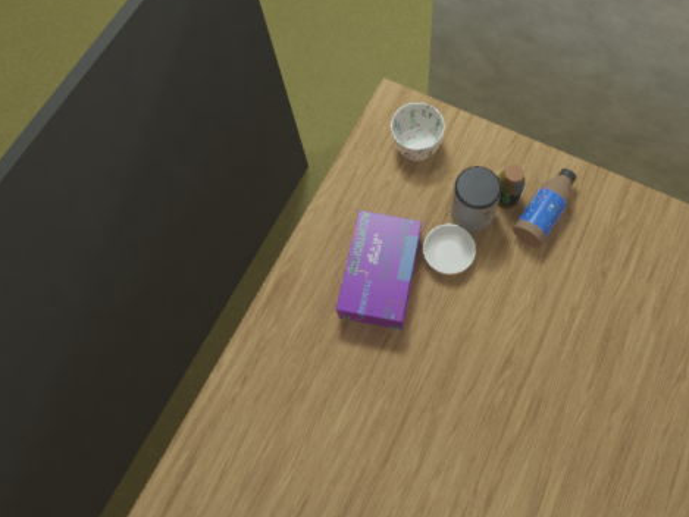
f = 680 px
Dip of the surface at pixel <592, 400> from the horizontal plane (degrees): 0 degrees
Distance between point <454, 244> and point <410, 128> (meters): 0.231m
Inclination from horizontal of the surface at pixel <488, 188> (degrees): 0 degrees
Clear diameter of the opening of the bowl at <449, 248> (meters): 0.082m
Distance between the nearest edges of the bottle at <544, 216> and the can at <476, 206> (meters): 0.038m
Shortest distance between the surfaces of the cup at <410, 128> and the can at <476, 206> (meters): 0.078m
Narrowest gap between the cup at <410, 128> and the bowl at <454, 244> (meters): 0.125m
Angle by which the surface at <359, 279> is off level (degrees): 0 degrees
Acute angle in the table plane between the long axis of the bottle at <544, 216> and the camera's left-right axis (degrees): 53 degrees
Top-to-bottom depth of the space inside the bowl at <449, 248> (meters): 0.024m
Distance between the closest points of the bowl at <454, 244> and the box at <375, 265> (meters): 0.009m
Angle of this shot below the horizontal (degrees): 71 degrees
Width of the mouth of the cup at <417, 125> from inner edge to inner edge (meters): 0.087m
